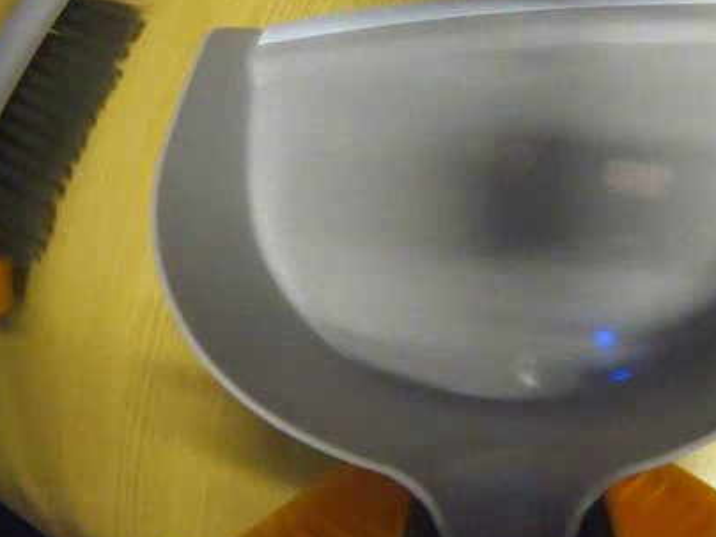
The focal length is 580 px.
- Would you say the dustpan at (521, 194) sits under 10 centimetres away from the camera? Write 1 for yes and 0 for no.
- 0
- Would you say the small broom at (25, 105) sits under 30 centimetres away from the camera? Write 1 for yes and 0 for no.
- 1
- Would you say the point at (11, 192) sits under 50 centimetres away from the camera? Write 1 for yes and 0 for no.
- 1
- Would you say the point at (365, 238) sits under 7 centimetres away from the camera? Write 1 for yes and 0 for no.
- 0
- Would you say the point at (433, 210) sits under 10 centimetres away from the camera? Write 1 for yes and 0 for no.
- 0
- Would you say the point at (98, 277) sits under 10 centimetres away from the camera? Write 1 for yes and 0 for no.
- 0
